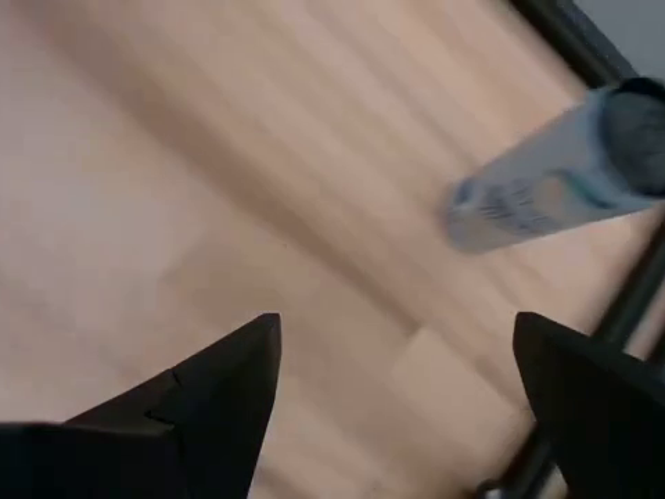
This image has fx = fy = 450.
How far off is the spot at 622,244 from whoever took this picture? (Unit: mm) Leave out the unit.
360

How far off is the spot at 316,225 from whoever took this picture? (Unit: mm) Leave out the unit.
308

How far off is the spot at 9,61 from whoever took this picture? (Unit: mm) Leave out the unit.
280

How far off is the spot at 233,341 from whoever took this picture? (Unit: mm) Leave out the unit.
88

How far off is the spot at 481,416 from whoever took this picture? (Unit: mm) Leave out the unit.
317

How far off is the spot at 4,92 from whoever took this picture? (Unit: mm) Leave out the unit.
277

